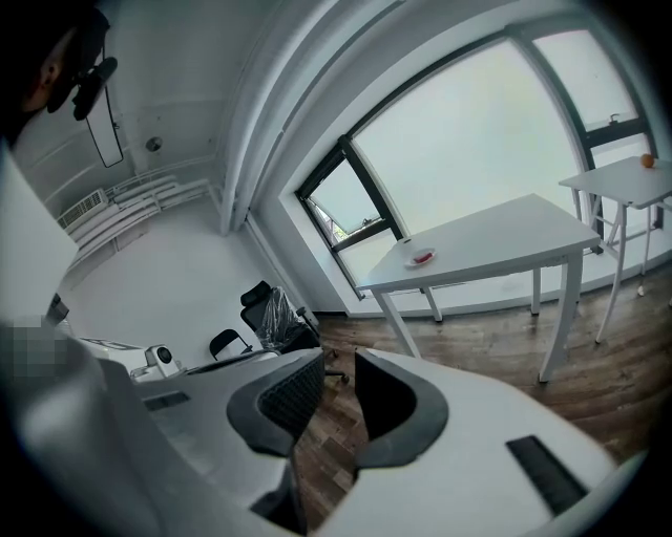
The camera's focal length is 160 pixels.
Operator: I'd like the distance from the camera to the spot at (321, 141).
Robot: 43.5 inches
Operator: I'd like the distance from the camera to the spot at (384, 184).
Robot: 50.7 inches
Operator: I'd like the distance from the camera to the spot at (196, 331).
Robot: 65.0 inches
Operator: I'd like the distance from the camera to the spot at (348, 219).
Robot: 77.0 inches
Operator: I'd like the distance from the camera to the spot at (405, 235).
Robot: 53.9 inches
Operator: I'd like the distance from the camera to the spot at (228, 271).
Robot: 82.2 inches
